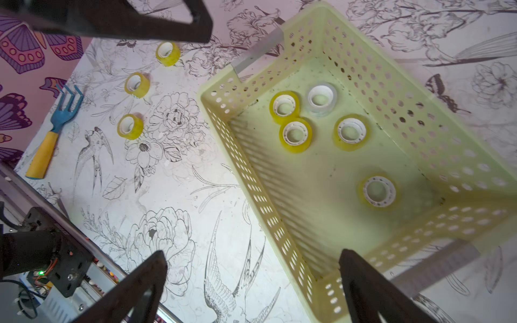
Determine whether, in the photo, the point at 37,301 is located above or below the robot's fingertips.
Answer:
below
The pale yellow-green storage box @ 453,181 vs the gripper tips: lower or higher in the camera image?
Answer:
higher
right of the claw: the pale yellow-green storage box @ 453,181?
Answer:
yes
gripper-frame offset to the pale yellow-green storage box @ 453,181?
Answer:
22.9 cm to the right, 2.7 cm down and 11.6 cm forward
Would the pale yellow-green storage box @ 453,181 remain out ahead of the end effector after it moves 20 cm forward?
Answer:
no
